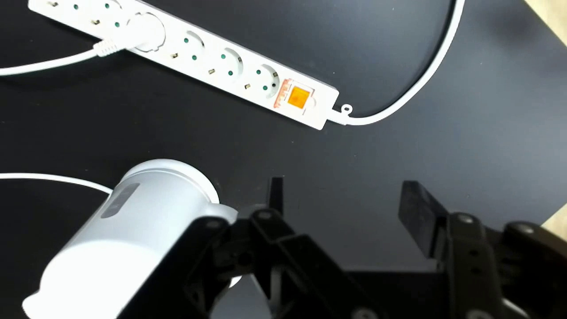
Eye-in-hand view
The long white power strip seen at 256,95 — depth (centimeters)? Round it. 36 cm
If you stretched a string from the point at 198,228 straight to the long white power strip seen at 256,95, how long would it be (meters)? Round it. 0.27 m
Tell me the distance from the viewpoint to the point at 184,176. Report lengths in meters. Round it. 0.41 m
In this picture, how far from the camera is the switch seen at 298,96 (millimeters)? 360 mm
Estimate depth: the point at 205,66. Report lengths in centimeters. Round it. 35 cm
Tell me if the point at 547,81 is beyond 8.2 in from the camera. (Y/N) Y
